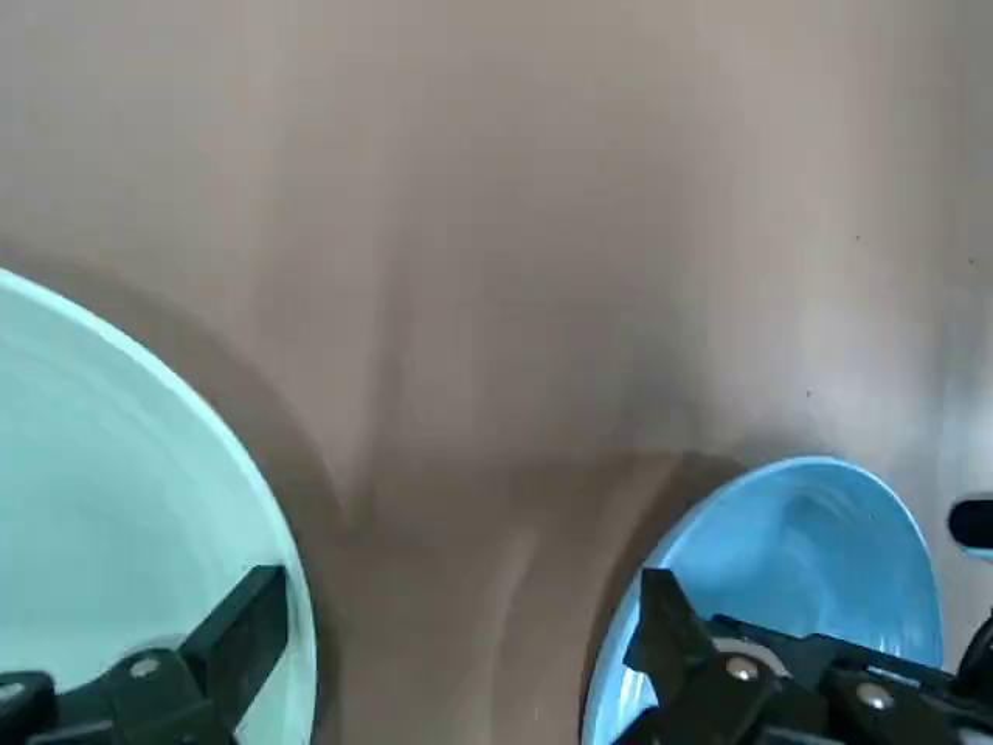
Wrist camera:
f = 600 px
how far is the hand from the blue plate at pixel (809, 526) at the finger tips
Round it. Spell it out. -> Sixteen centimetres.
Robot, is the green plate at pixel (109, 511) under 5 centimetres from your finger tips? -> No.
